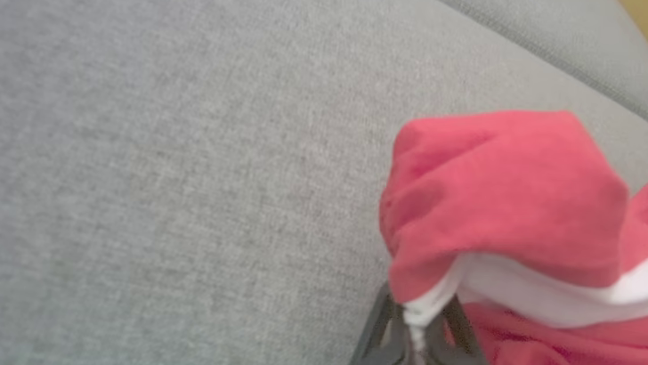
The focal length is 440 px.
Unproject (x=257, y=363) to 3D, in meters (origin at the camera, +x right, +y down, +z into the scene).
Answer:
(-0.016, 0.043, 0.103)

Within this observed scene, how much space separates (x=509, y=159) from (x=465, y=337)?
1.41 inches

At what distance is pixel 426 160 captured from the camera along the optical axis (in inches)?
3.64

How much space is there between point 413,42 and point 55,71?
0.16m

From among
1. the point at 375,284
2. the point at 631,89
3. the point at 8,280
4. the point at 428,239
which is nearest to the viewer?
the point at 428,239

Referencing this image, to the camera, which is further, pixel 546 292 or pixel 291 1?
pixel 291 1

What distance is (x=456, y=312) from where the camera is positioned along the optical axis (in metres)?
0.09

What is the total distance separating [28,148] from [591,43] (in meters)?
0.63

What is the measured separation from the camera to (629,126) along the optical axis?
0.33 meters

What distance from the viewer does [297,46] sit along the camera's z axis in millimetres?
191

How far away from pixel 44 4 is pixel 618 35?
0.72 m

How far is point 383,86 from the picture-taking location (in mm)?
196

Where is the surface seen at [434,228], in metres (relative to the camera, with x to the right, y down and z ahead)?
(0.021, 0.008, 0.080)

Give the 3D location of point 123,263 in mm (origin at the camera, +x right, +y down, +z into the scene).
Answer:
(-46, 19, 110)

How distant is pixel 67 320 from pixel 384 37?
0.609 feet

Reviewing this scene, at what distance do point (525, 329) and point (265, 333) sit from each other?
0.07m

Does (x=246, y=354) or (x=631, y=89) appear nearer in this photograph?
(x=246, y=354)

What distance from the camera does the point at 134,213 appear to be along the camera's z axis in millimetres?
119

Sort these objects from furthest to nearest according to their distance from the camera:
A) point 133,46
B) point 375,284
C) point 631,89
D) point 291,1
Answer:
1. point 631,89
2. point 291,1
3. point 133,46
4. point 375,284

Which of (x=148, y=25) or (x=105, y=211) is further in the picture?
(x=148, y=25)

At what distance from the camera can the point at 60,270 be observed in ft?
0.34

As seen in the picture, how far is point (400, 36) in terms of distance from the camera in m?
0.24

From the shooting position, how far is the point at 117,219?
0.12m
